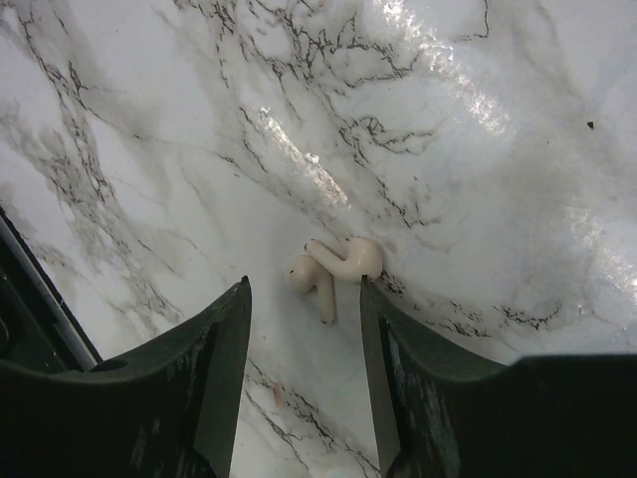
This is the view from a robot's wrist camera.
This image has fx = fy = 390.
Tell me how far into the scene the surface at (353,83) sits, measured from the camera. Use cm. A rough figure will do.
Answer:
15 cm.
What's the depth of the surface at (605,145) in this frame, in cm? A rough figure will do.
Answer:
12 cm.
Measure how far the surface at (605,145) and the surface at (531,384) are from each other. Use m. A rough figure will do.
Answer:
0.12 m.
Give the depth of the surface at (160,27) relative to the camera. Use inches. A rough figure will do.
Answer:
7 in.
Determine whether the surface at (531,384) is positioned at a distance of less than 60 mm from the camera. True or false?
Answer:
True.
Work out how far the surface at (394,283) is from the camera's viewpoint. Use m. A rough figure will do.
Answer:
0.16 m.
